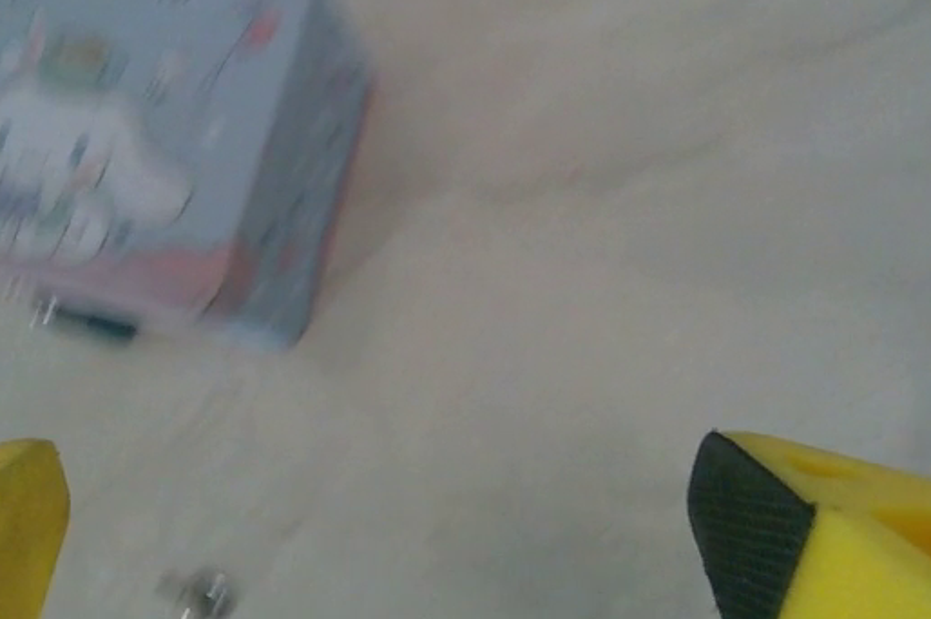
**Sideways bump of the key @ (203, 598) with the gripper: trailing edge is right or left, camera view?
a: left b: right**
b

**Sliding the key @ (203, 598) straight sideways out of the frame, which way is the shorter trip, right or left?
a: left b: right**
a

